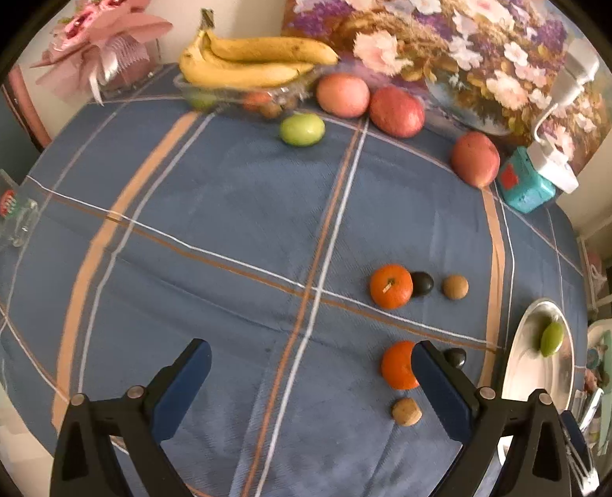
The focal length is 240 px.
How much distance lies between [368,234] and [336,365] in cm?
12.1

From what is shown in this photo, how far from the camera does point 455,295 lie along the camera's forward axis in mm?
193

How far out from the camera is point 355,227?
8.77 inches

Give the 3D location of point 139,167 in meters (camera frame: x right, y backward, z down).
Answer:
(-0.199, -0.228, -0.102)

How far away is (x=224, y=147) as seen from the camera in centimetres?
24.8

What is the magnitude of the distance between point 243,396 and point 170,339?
0.245ft

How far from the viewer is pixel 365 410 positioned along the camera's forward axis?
15.7 centimetres

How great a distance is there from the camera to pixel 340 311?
18.9 cm

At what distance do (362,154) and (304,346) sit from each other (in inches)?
8.49

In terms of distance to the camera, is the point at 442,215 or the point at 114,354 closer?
the point at 114,354

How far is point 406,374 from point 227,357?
0.14 metres

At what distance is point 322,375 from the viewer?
0.547 feet

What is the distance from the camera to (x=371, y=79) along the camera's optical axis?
0.29 m

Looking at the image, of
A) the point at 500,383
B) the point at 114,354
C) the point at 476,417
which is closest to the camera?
the point at 476,417

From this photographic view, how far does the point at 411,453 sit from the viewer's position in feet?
0.46

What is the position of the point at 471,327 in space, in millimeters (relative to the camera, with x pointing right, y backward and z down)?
(170, -194, 77)

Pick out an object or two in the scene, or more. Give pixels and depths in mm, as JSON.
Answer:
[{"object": "blue checked bench", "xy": [226, 213], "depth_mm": 214}, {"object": "orange fruit", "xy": [397, 364], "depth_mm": 153}, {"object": "brown fruit", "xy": [407, 411], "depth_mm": 144}, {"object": "dark fruit", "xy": [455, 356], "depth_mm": 166}, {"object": "green fruit", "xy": [302, 129], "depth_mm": 237}]

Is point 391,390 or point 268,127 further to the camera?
point 268,127
